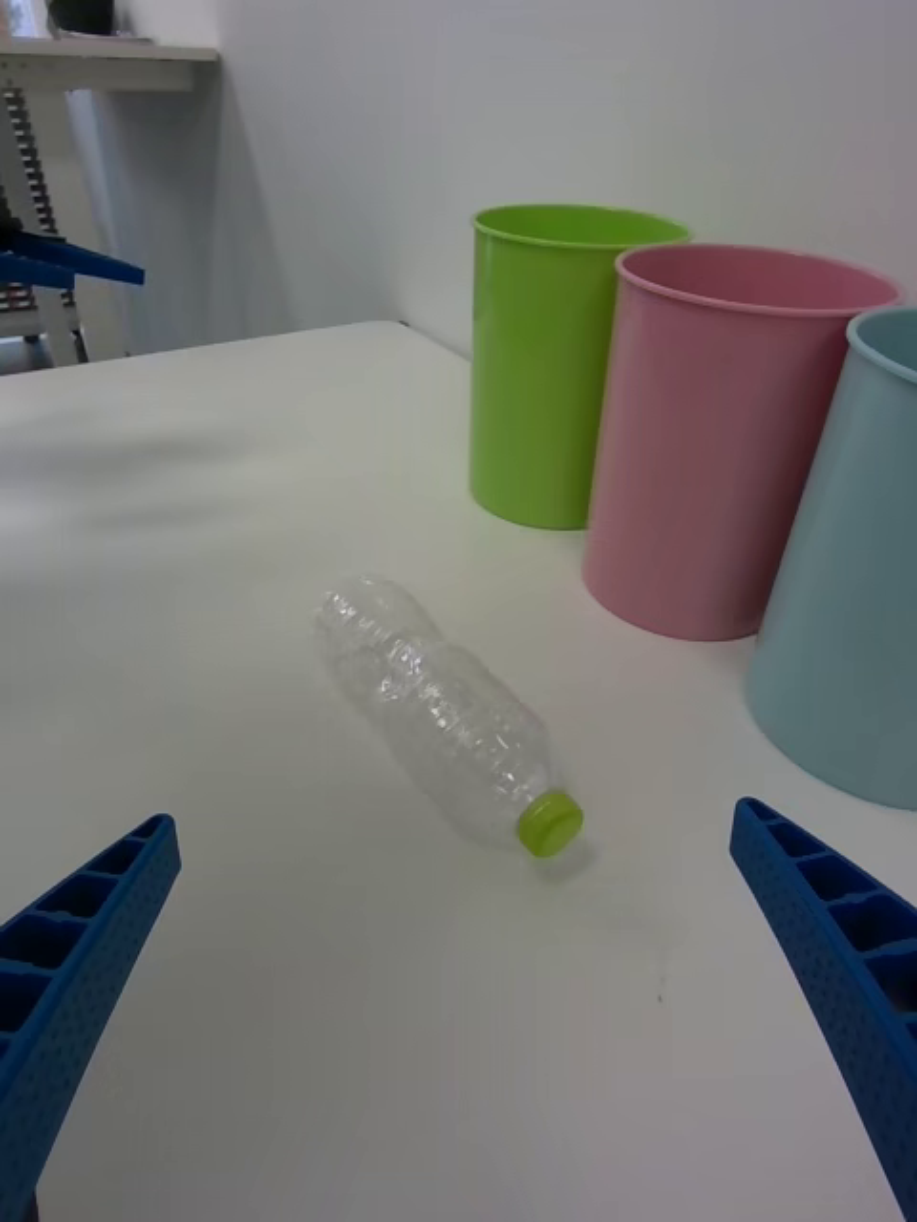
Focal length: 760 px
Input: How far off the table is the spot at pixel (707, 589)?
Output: It's 4.4 centimetres up.
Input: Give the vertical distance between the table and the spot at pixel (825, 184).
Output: It's 25.3 centimetres up.
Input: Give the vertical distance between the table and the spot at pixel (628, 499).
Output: Its height is 9.0 centimetres.
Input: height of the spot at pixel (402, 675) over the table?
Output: It's 4.1 centimetres up.
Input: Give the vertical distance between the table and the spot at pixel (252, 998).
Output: Its height is 0.0 centimetres.
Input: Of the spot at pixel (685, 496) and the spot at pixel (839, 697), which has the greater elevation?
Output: The spot at pixel (685, 496) is higher.
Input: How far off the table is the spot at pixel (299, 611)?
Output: It's 0.0 centimetres up.
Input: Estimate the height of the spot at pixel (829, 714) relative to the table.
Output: Its height is 4.5 centimetres.
